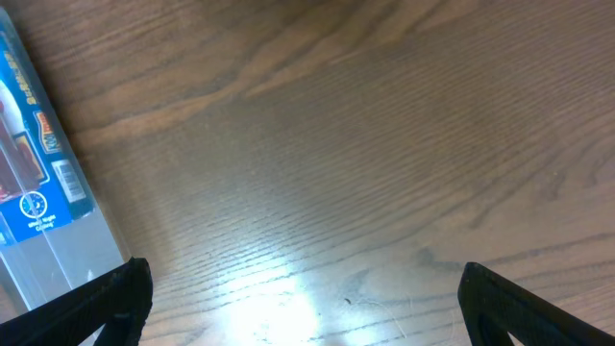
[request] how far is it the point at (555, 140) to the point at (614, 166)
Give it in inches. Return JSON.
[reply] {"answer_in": 2.4}
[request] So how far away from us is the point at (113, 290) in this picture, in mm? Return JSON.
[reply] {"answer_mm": 78}
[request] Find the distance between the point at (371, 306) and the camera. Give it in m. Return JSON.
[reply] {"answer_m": 0.291}
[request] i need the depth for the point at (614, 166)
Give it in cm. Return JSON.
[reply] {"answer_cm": 27.6}
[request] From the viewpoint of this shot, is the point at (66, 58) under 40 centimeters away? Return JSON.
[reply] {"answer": true}
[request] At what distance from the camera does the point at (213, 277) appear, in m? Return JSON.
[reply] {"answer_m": 0.285}
